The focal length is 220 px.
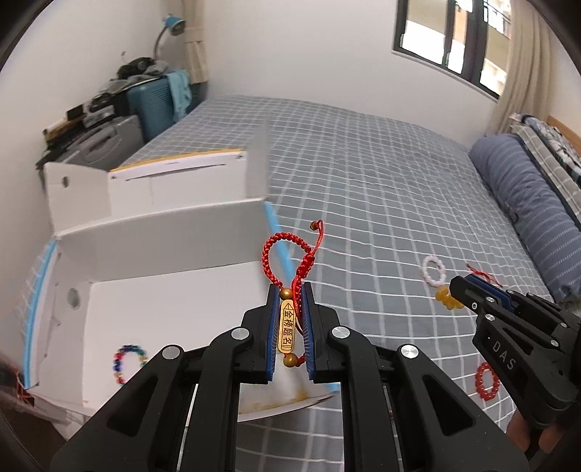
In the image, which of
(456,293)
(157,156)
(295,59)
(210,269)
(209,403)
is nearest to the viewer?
(209,403)

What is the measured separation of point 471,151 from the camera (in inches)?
31.98

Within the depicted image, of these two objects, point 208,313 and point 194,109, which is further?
point 194,109

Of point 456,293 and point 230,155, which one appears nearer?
point 456,293

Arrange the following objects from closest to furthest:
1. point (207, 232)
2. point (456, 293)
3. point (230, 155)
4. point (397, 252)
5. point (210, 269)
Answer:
point (456, 293), point (207, 232), point (210, 269), point (397, 252), point (230, 155)

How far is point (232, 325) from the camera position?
10.94 inches

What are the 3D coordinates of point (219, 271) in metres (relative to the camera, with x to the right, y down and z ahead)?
(-0.108, 0.051, 0.336)

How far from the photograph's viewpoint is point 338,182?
1.881ft

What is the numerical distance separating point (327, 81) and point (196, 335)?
1.178 meters

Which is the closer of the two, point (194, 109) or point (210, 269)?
point (210, 269)

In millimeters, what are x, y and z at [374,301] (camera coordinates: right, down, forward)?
(134, 99, 319)

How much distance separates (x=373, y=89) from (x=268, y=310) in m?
1.207

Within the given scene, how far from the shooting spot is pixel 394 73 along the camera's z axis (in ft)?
2.616

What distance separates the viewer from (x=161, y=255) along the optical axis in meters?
0.288

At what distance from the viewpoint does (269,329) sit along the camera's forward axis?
80mm

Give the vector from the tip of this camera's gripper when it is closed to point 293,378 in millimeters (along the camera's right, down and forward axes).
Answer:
(6, 137, 105)

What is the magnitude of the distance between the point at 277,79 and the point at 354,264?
1.065 metres

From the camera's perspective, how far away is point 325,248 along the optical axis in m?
0.392

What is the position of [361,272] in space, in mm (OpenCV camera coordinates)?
(122, 58, 360)

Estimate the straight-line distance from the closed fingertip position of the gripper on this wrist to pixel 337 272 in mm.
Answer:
240

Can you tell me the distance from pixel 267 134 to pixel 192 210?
655 mm

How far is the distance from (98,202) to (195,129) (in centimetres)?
60.4

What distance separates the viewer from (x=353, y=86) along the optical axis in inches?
35.81

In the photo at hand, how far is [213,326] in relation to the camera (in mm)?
273

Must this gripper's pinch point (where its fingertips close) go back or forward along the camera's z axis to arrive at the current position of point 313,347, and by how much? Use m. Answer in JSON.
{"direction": "back", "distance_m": 0.060}

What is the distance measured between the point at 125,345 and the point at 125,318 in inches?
1.76

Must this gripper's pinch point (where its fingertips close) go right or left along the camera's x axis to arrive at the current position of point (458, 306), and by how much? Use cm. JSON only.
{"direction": "right", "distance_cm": 15.1}
